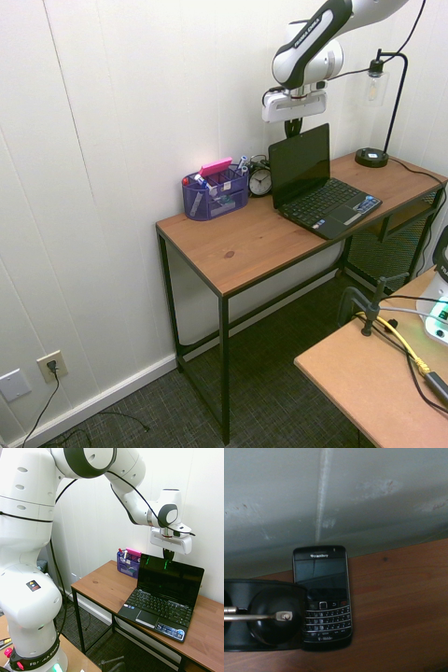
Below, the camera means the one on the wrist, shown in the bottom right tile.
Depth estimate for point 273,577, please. It's 31.4 cm away.
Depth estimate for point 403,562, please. It's 32.6 cm away.
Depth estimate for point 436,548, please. It's 33.2 cm away.
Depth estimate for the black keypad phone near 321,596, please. It's 30.4 cm away.
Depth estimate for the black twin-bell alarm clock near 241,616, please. It's 19.3 cm away.
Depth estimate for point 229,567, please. It's 37.7 cm away.
